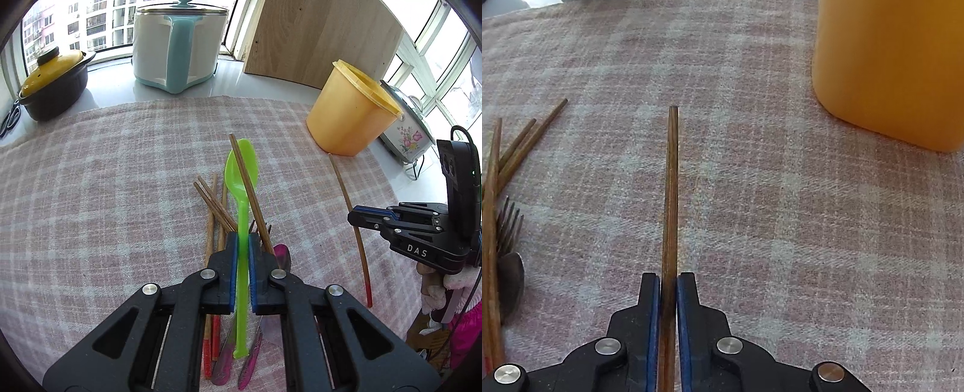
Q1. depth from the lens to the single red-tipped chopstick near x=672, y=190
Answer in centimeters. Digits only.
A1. 15.1

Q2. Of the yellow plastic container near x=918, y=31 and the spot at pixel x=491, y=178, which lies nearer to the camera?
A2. yellow plastic container near x=918, y=31

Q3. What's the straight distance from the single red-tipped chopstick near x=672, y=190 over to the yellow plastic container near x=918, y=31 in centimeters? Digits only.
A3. 13.6

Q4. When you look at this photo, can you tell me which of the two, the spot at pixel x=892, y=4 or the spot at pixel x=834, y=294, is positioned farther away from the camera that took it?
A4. spot at pixel x=834, y=294

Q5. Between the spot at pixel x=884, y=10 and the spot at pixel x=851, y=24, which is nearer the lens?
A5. spot at pixel x=884, y=10

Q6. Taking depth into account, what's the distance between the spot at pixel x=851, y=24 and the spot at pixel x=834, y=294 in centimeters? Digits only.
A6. 13.0

